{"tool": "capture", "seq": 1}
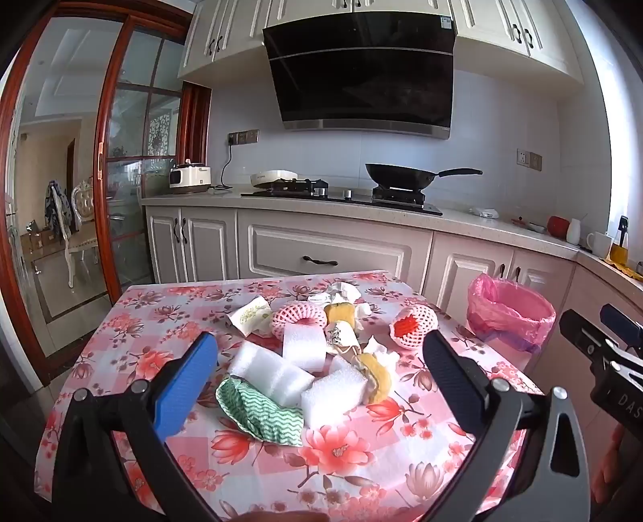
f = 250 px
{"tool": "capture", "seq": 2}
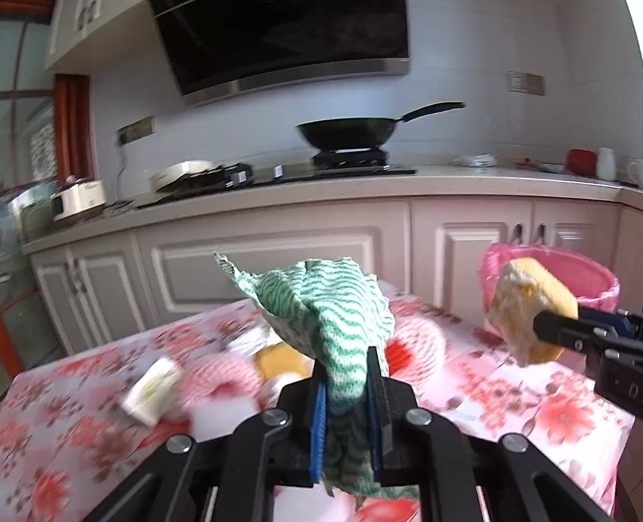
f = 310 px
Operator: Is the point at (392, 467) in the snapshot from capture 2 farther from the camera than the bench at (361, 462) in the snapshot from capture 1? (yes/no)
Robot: no
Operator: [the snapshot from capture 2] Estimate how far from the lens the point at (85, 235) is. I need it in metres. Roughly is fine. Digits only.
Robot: 0.81
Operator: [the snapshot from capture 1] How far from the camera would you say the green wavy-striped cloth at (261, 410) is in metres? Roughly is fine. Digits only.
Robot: 0.24
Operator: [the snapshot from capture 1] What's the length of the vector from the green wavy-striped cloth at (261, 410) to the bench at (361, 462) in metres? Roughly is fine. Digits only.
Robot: 0.13
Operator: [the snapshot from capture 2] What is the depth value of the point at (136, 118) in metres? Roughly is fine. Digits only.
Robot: 1.26
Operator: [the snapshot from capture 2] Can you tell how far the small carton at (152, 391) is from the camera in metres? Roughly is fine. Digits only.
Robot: 0.32
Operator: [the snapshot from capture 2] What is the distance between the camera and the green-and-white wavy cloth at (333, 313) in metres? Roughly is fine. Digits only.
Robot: 0.11
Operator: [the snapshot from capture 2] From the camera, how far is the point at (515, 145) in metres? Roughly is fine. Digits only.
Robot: 1.04
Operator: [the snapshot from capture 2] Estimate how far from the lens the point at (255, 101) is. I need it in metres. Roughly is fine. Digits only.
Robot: 1.16
